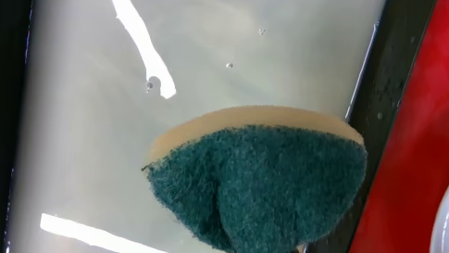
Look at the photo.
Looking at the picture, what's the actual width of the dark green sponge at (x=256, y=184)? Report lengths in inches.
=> 1.6
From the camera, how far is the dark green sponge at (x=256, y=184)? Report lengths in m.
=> 0.074
